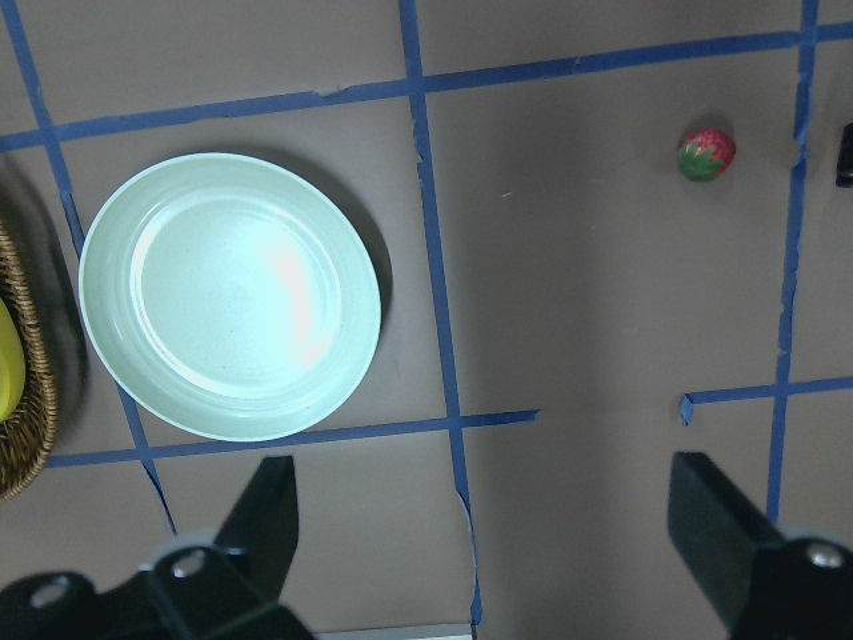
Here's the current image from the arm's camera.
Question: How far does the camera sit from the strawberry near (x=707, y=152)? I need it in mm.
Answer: 370 millimeters

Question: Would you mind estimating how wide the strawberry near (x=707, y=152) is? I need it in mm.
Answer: 31 millimeters

